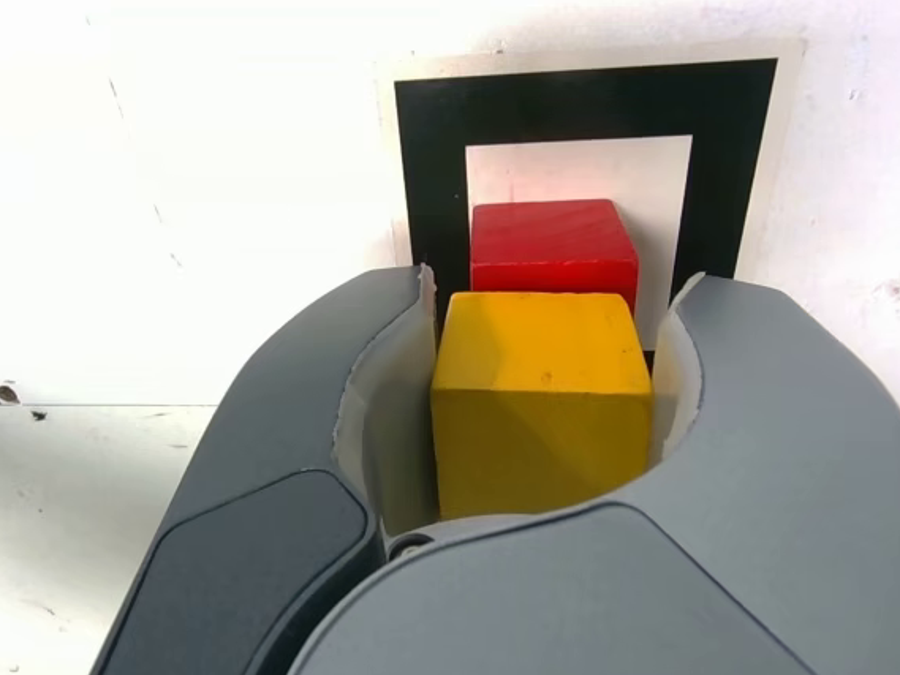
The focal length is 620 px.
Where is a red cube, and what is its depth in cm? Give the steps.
Position in the image: (529, 245)
Opposite edges: (472, 236), (636, 257)
Span in pixels = √((636 - 472)² + (257 - 236)²) = 165 px
Physical span ≈ 4.2 cm
Distance = focal length · physical span / span in pixels = 620 · 4.2 / 165 = 15.8 cm
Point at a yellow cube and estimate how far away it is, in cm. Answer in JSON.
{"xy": [540, 395], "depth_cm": 11.0}
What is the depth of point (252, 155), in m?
0.178
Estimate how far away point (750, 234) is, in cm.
17.9
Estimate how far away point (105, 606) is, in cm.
31.0
